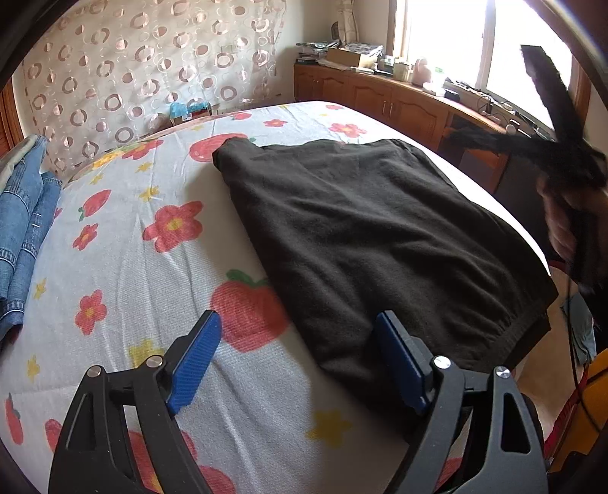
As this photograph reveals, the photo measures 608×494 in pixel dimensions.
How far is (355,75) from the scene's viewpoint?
1.192m

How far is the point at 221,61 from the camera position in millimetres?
1301

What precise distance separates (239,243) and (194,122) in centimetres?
132.0

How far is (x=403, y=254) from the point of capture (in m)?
0.138

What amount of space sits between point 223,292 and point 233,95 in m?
2.023

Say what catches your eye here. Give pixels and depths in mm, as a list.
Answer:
- floral bedsheet [125,243]: 156 mm
- dark folded pants [361,236]: 146 mm

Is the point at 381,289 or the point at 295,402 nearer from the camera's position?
the point at 295,402

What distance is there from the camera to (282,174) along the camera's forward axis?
181 mm

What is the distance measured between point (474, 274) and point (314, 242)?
0.356ft

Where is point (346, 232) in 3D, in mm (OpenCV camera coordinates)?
(31, -15, 147)

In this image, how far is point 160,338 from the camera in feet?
0.374

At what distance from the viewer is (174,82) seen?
4.118 feet

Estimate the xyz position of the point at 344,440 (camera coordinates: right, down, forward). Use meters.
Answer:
(0.022, 0.088, 0.085)

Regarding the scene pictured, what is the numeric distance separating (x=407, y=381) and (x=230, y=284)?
109 millimetres

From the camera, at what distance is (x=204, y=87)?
1.413m

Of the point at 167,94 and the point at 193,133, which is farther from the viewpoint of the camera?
the point at 167,94

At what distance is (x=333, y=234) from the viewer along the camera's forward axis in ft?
0.484
